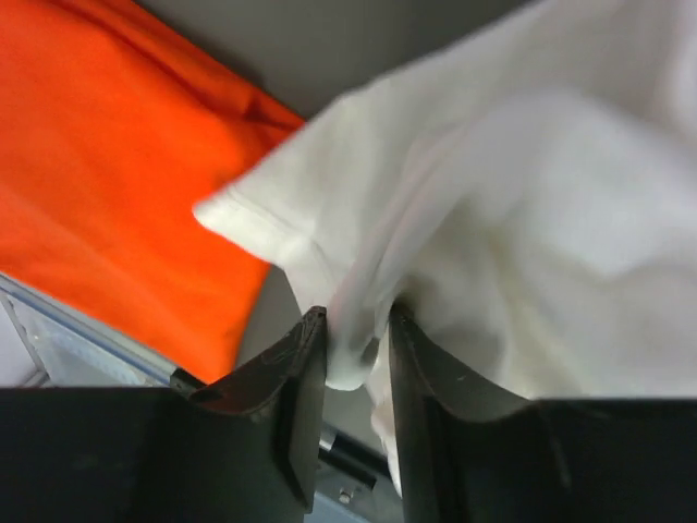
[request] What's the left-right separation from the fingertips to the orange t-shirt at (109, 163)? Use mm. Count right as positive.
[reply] -110
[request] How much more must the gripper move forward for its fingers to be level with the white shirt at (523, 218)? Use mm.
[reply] 15
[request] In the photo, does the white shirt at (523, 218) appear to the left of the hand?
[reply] No
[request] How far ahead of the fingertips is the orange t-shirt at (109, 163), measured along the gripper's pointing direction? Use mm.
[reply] 70
